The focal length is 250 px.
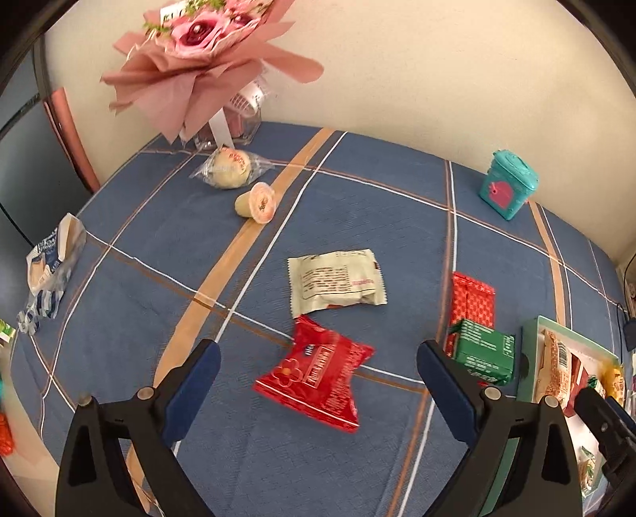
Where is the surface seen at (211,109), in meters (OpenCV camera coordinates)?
(-0.132, -0.205, 0.234)

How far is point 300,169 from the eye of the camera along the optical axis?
0.327 m

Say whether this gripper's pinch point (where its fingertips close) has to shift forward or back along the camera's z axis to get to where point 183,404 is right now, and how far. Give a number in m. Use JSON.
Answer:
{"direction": "back", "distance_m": 0.064}

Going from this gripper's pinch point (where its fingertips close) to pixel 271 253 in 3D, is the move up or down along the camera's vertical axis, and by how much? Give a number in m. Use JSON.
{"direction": "up", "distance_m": 0.056}

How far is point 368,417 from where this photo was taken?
171 millimetres

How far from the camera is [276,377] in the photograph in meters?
0.152

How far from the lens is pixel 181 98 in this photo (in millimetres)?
223

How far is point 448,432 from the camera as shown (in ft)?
0.522

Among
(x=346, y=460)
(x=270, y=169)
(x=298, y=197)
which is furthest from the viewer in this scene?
(x=270, y=169)

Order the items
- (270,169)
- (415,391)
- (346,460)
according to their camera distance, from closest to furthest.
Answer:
(346,460)
(415,391)
(270,169)

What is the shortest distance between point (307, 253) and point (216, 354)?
0.549 ft

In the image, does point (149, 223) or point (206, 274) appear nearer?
point (206, 274)

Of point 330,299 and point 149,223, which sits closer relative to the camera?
point 330,299

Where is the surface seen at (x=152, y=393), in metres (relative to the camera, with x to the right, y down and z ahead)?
(-0.056, 0.041, 0.062)

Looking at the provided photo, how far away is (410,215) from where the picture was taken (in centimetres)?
28.2

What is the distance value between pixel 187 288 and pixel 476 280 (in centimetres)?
31.3

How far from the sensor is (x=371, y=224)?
0.898 feet

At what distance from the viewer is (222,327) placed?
20.9 centimetres

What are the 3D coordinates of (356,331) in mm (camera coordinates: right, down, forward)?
(35, 51, 211)

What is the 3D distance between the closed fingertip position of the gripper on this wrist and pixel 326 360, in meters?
0.033

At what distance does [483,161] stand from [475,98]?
0.133 metres

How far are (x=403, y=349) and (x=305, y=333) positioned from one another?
0.089m

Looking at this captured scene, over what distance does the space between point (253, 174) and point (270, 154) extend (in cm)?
7.8

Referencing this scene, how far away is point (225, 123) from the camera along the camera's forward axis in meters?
0.298

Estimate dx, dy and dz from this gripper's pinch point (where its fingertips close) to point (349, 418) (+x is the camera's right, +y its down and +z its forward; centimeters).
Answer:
(2.2, 6.0, 0.9)

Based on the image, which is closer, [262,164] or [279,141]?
[262,164]

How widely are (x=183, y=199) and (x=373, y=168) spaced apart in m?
0.280
